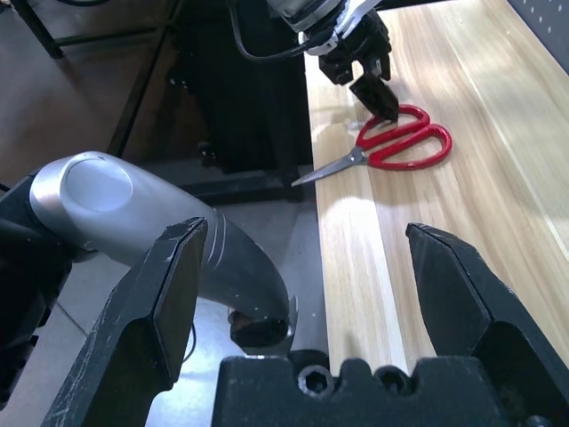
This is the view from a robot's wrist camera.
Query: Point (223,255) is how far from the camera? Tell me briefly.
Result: I'd estimate 375 mm.
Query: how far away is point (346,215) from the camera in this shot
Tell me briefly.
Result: Around 318 mm.
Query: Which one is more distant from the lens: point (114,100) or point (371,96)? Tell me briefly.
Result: point (114,100)
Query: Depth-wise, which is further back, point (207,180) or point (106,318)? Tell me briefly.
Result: I'd go with point (207,180).
